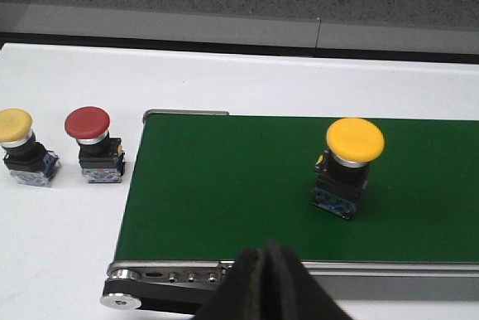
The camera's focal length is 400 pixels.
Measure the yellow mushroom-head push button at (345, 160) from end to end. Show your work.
Actual size: about 7.7 cm
Endpoints: (325, 209), (364, 119)
Size in pixels = sqrt((364 - 325)^2 + (209 - 119)^2) = 98 px
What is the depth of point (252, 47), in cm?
55.3
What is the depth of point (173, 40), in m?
0.545
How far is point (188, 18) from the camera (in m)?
0.514
